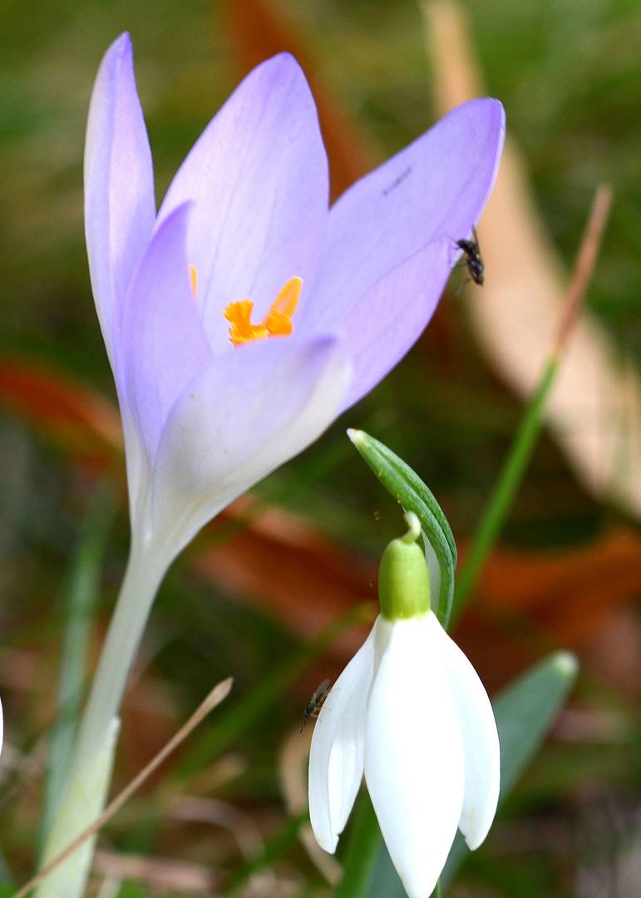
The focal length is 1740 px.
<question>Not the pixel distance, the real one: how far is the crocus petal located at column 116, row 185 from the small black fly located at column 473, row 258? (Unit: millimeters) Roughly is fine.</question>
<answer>39 millimeters</answer>
